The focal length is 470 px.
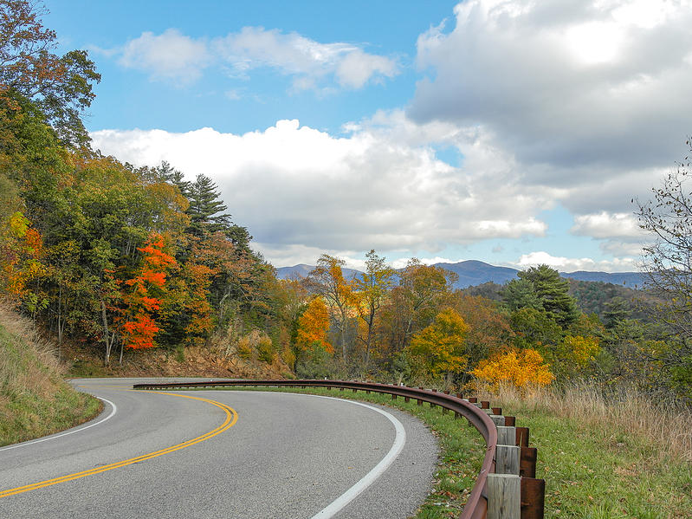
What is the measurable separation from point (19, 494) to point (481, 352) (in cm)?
4843

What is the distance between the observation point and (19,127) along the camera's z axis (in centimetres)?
2514

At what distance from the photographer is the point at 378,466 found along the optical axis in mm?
6218

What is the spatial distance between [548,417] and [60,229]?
3612 centimetres

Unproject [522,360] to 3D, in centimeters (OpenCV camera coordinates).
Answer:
(1787, 1026, 4691)

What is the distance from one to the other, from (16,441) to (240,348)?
37.4 meters

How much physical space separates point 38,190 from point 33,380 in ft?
56.0

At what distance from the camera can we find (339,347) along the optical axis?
209ft

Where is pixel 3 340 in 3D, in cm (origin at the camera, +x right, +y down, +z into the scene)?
(-1071, 252, 1463)

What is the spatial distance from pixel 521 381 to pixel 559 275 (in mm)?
32057

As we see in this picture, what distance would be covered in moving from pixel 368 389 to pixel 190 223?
33282 millimetres

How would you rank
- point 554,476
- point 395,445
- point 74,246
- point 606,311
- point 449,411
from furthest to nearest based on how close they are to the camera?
point 606,311
point 74,246
point 449,411
point 395,445
point 554,476

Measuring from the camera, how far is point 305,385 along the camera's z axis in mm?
21375

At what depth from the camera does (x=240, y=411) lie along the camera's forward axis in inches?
523

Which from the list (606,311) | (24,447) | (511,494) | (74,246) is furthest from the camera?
(606,311)

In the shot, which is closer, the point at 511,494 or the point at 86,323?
the point at 511,494

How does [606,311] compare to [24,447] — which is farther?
[606,311]

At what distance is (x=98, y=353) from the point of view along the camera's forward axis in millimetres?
39146

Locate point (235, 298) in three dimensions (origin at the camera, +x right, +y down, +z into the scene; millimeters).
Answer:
(-11852, 4183, 49915)

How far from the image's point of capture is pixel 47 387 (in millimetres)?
15365

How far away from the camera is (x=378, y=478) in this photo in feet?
18.5

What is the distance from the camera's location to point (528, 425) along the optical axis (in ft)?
28.1

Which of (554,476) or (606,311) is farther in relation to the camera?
(606,311)
